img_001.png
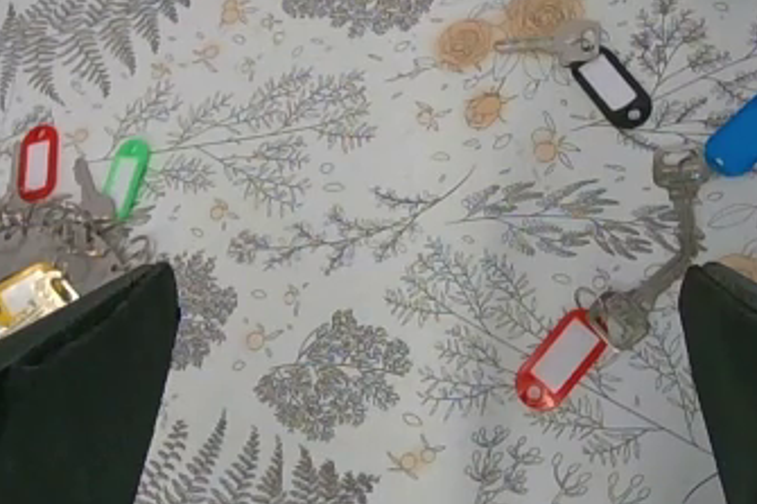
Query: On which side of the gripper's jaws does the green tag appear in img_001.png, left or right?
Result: left
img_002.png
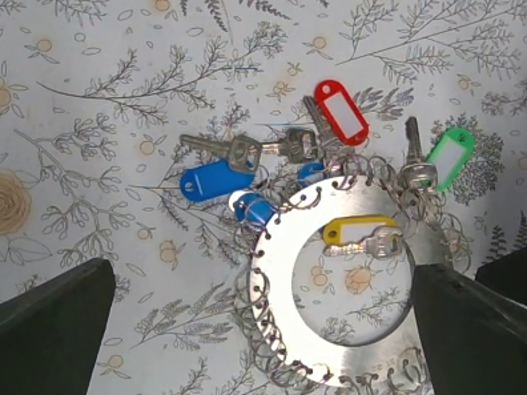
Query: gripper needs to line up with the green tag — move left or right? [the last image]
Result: right
